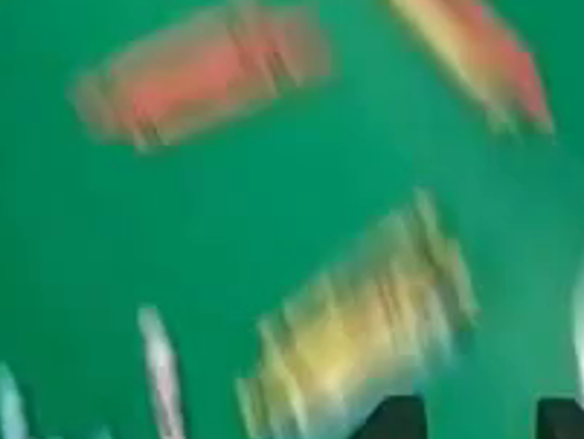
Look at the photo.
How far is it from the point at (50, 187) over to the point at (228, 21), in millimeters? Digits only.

103

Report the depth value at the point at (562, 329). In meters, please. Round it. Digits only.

0.29

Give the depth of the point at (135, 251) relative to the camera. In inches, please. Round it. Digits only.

15

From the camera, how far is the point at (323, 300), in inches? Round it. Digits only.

13

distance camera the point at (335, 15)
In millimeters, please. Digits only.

347

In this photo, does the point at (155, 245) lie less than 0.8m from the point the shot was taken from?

yes

